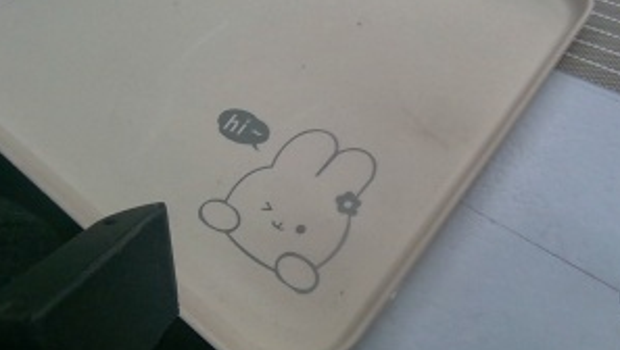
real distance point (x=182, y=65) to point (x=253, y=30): 5 cm.
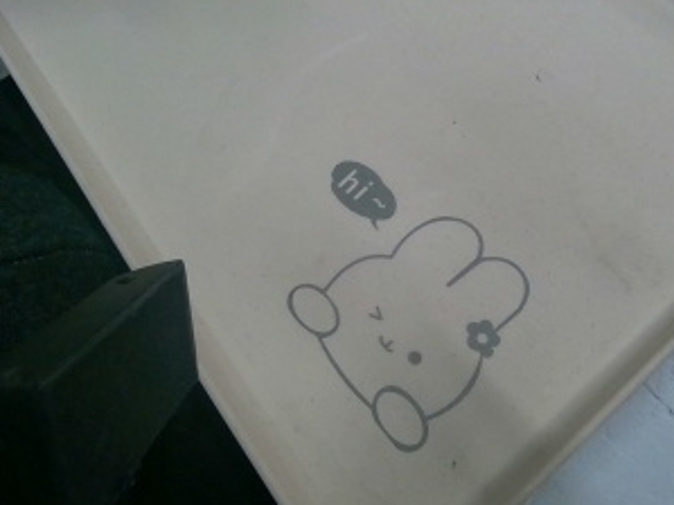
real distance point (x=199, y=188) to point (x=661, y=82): 20 cm.
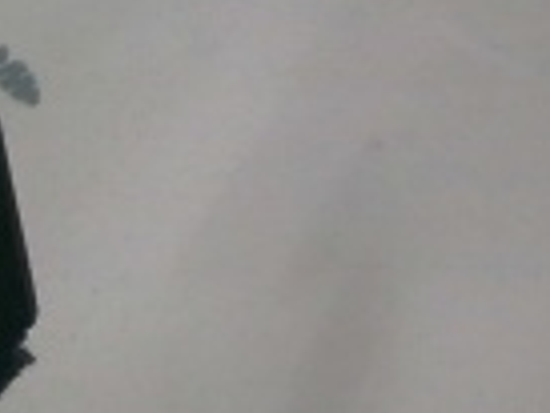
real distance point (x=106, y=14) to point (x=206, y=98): 4 cm.
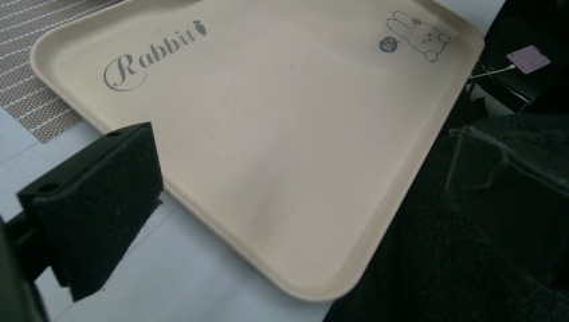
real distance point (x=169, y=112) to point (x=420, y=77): 24 cm.
